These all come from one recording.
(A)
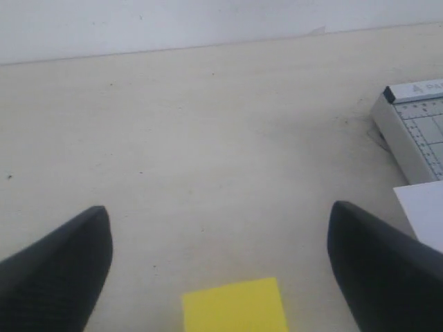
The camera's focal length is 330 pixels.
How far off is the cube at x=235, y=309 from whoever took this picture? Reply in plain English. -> I'd estimate 20.4 cm.
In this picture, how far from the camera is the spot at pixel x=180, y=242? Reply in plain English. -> The spot at pixel x=180, y=242 sits about 28.7 cm away.
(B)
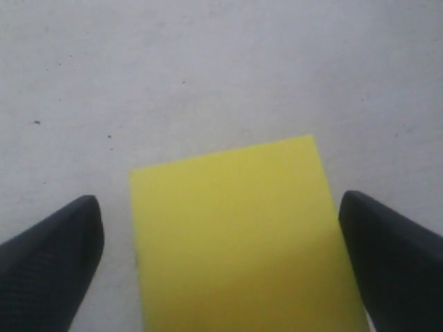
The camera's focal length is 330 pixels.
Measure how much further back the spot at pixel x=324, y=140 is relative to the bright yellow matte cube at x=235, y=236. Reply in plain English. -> 7.3 cm more distance.
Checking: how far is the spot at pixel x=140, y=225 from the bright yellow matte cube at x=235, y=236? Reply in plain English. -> They're about 2.9 cm apart.
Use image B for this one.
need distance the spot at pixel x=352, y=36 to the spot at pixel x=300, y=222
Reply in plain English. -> Approximately 13.7 cm.
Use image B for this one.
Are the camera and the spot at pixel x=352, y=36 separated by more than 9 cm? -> Yes.
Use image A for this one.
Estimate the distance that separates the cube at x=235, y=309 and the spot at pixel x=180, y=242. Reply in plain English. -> My estimate is 9.5 cm.
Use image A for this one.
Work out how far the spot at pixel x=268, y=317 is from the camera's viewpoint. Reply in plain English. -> It's roughly 20.2 cm from the lens.
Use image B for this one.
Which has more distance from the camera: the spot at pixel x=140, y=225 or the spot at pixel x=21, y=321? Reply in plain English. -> The farther one is the spot at pixel x=140, y=225.
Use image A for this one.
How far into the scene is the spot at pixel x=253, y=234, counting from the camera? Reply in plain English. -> Its depth is about 29.3 cm.
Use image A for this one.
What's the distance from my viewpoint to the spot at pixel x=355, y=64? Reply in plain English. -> Its depth is about 41.7 cm.
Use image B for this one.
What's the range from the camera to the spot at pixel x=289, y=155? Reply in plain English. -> Close to 10.7 cm.
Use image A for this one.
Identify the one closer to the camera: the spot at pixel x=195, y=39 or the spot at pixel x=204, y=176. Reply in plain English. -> The spot at pixel x=204, y=176 is closest.
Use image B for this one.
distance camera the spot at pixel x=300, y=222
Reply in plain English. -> Approximately 10.0 cm.
